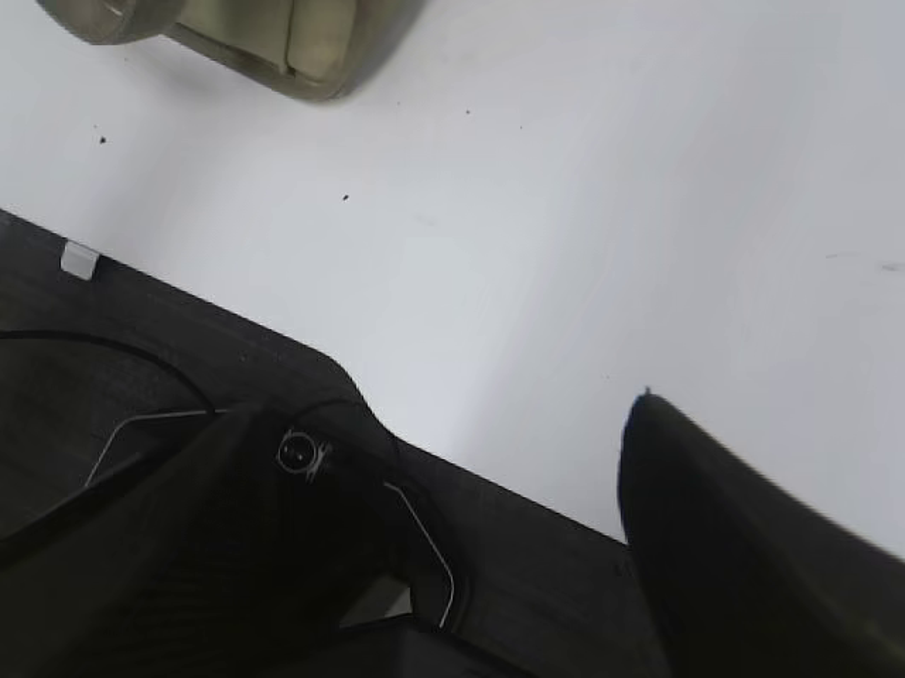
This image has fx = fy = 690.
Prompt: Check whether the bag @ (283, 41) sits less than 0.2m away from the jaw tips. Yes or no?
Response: no

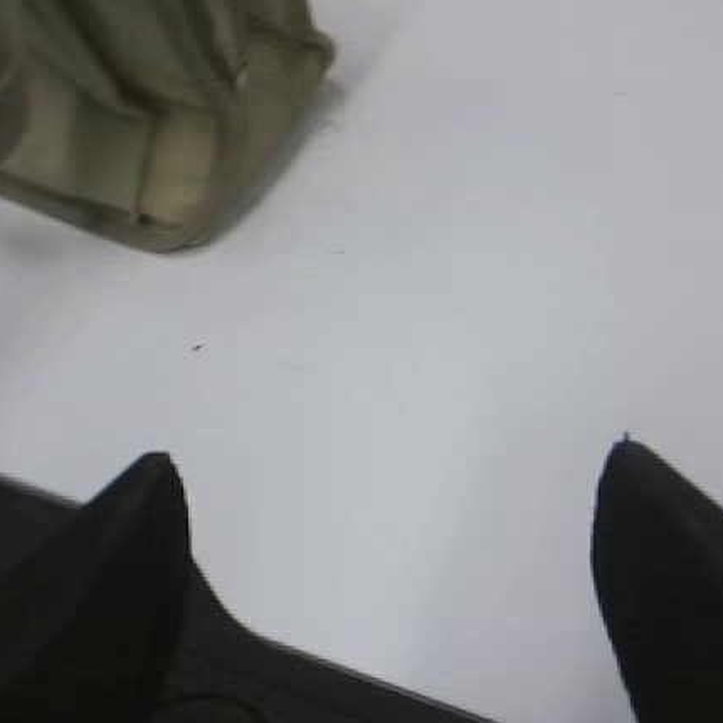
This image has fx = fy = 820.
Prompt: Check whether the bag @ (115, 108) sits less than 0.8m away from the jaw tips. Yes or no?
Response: yes

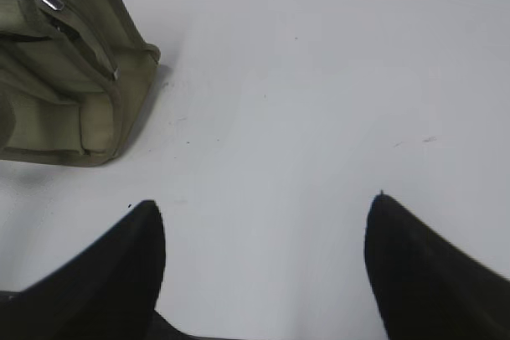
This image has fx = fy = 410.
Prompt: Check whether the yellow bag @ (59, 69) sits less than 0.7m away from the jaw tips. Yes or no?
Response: yes

